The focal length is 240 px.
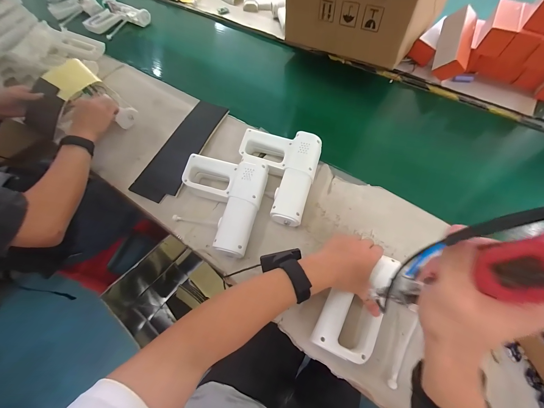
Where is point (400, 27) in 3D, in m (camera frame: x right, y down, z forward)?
(0.321, -0.439, 0.587)

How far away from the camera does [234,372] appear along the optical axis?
0.53m

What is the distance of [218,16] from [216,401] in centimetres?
129.2

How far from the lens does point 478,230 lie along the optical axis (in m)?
0.17

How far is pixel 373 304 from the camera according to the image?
1.259 ft

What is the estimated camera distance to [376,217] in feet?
1.63

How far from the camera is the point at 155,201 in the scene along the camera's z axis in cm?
54.7

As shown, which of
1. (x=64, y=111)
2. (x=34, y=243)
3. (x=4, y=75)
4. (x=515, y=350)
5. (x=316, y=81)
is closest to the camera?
(x=515, y=350)

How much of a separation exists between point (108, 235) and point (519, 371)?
1019mm

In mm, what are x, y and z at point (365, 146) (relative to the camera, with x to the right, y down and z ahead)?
(328, -202, 823)

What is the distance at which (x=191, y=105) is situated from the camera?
27.18 inches

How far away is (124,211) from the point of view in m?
0.77

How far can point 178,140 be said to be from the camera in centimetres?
63.3

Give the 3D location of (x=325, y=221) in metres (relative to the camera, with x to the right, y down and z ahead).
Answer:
(0.115, 0.038, 0.508)

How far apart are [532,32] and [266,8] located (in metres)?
0.84

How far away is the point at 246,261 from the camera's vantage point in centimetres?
47.5

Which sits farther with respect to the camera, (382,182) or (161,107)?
(382,182)

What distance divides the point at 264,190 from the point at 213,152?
0.671 feet

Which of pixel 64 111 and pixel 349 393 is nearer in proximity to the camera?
pixel 349 393

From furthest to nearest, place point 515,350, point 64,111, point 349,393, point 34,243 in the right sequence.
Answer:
1. point 64,111
2. point 349,393
3. point 34,243
4. point 515,350

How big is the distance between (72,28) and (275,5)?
2.724ft

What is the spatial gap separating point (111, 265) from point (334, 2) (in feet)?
4.67

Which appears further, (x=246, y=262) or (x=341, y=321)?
(x=246, y=262)
